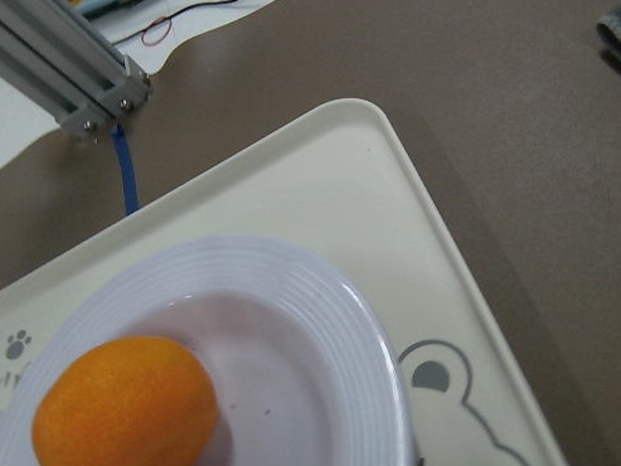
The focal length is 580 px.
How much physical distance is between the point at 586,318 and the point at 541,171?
0.248ft

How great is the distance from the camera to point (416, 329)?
266mm

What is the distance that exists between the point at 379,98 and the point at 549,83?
96mm

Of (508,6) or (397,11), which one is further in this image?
(397,11)

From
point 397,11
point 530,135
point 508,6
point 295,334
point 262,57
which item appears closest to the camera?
point 295,334

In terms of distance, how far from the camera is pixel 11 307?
39.5 cm

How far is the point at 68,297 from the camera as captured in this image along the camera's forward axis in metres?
0.379

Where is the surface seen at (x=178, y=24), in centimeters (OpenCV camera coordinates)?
(-14.6, -23.1, 65.4)

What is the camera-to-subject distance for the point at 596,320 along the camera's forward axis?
233 millimetres

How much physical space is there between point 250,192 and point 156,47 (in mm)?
376

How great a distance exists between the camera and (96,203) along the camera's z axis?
1.346ft

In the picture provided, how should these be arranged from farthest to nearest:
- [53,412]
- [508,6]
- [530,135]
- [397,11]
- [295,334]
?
[397,11]
[508,6]
[530,135]
[295,334]
[53,412]

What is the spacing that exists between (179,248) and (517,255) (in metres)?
0.170

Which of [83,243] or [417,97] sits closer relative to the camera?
[417,97]

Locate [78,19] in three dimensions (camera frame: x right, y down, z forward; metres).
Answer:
(-0.152, -0.141, 0.394)

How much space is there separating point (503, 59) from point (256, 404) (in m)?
0.223

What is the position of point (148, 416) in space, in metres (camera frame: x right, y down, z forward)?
(-0.064, 0.073, 0.234)

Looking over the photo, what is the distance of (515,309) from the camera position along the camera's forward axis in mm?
251

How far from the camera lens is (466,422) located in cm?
23.7

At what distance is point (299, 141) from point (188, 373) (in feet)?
0.507

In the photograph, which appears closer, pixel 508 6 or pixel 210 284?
pixel 210 284

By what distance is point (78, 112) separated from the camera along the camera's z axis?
16.84 inches

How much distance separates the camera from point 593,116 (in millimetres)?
273
